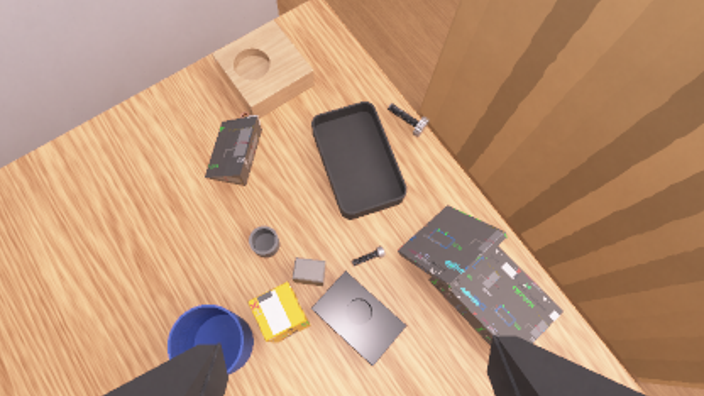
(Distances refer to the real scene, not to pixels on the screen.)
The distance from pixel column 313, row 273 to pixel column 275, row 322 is 8.3 cm.
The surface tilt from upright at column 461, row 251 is 47°.
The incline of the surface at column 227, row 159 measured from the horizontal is 36°.
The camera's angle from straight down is 19°.
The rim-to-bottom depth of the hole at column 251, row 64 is 1.4 cm.
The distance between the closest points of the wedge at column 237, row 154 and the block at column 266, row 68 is 0.9 cm.
